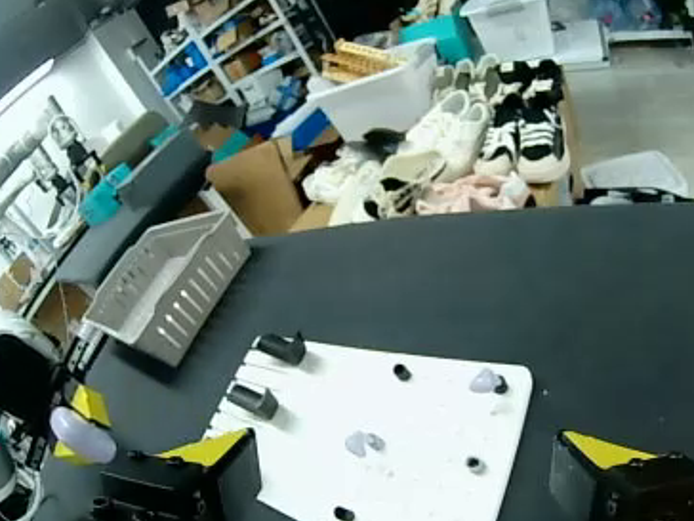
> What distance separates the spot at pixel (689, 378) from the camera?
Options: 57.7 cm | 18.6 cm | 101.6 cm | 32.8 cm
18.6 cm
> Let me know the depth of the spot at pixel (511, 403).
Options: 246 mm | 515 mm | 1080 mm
246 mm
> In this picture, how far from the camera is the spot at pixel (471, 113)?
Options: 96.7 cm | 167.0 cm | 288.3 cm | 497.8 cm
96.7 cm
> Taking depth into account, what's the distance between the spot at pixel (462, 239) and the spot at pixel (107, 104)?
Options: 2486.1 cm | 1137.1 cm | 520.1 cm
520.1 cm
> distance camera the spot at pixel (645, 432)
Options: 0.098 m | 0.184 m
0.184 m
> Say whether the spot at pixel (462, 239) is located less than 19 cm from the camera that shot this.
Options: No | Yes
No
